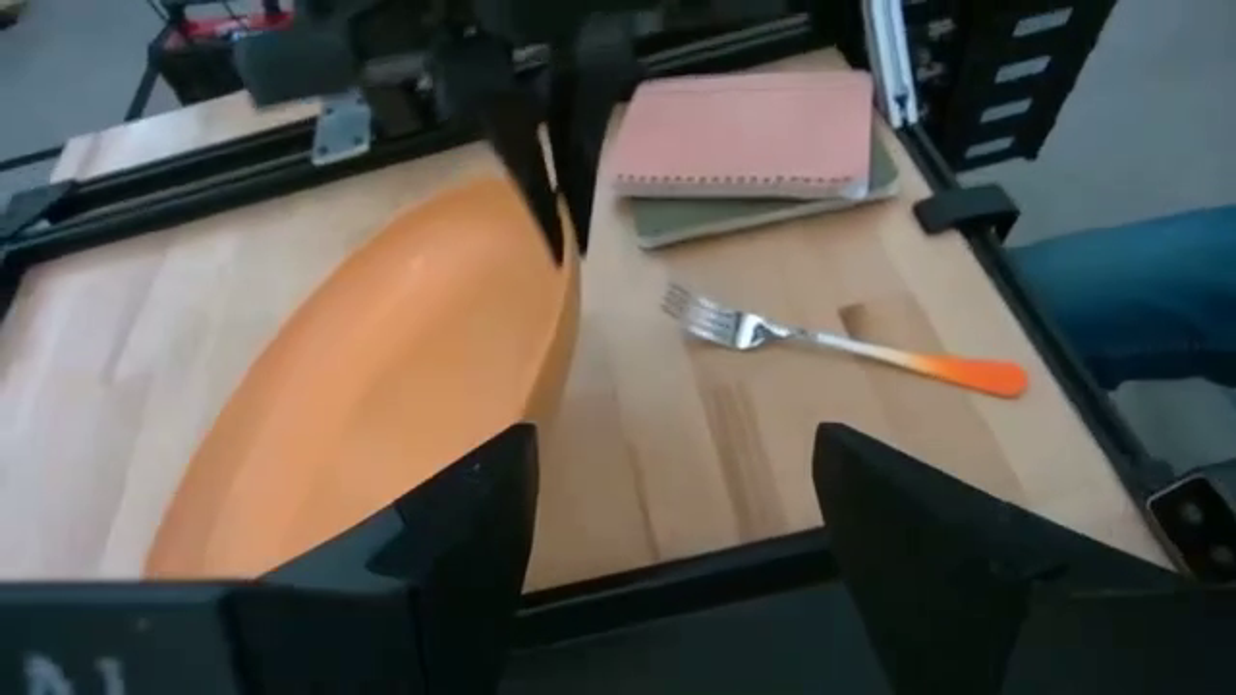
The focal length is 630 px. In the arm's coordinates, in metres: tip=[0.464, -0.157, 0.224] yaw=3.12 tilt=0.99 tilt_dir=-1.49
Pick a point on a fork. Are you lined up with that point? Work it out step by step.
Fork: at (727, 327)
Going straight down, the gripper lands at: (724, 673)
Error right in the image ≈ 0.020 m
Error up in the image ≈ 0.190 m
Image right, in the arm's axes = (cos(yaw), sin(yaw)) = (cos(3.12), sin(3.12)) = (-1.000, 0.022)
Image up, in the arm's axes = (-sin(yaw), cos(yaw)) = (-0.022, -1.000)
Move = error right × image right + error up × image up = 0.020 × (-1.000, 0.022) + 0.190 × (-0.022, -1.000) = (-0.024, -0.190) m
New position = tip + move = (0.464, -0.157) + (-0.024, -0.190) = (0.440, -0.347) m
Distance to move = √((-0.024)² + (-0.190)²) = 0.192 m
Lined up (within 0.02 m)? 0.192 ≥ 0.02, so no
